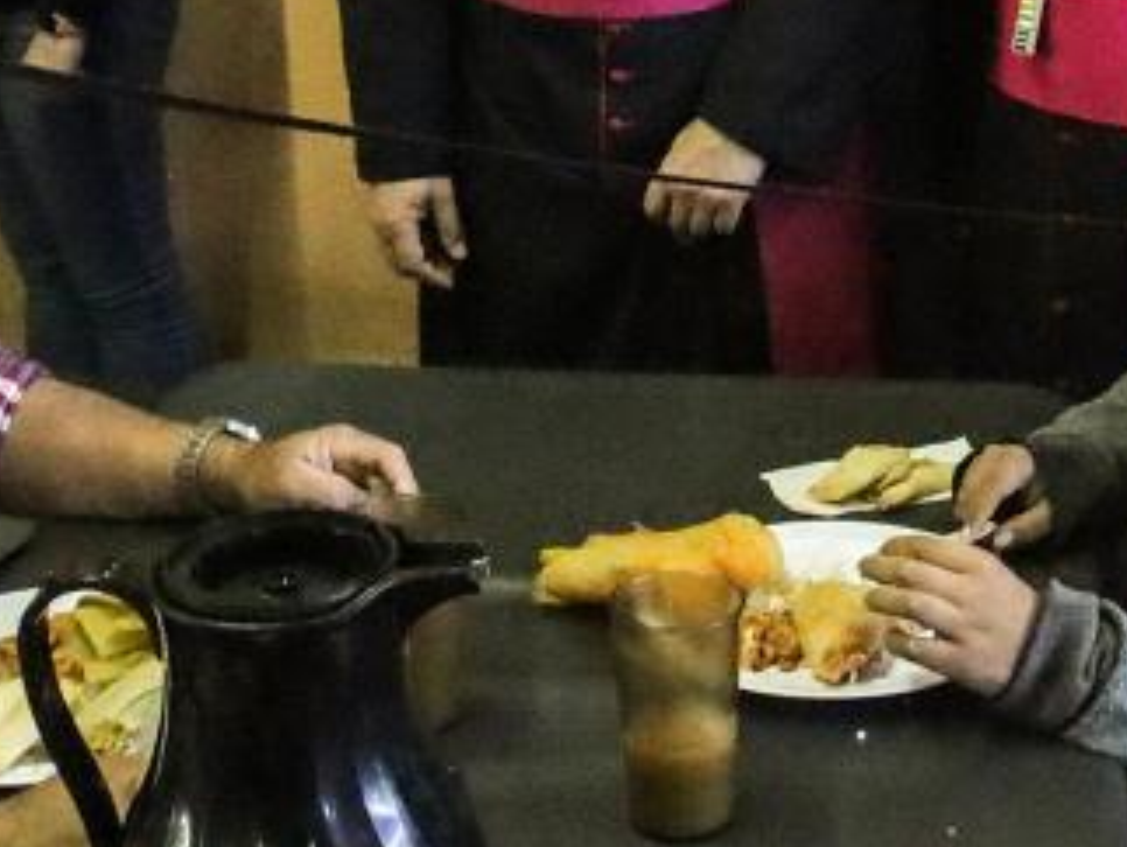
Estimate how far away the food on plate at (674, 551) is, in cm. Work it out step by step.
Edge pixels: (534, 573), (780, 551)
Physical size ≈ 14.7 cm
Size in pixels = √((780 - 534)² + (573 - 551)²) = 247 px
Focal length ≈ 2480 px
Distance = focal length · physical size / size in pixels = 2480 · 14.7 / 247 = 147.6 cm
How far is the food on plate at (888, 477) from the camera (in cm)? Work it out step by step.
Edge pixels: (807, 488), (954, 479)
Physical size ≈ 9.7 cm
Size in pixels = √((954 - 807)² + (488 - 479)²) = 147 px
Distance = focal length · physical size / size in pixels = 2480 · 9.7 / 147 = 163.6 cm
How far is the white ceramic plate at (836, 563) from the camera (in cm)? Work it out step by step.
Edge pixels: (738, 679), (939, 679)
Physical size ≈ 12.5 cm
Size in pixels = 939 - 738 = 201 px
Distance = focal length · physical size / size in pixels = 2480 · 12.5 / 201 = 154.2 cm
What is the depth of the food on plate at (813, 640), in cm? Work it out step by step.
Edge pixels: (738, 635), (883, 635)
Physical size ≈ 8.1 cm
Size in pixels = 883 - 738 = 145 px
Distance = focal length · physical size / size in pixels = 2480 · 8.1 / 145 = 138.5 cm
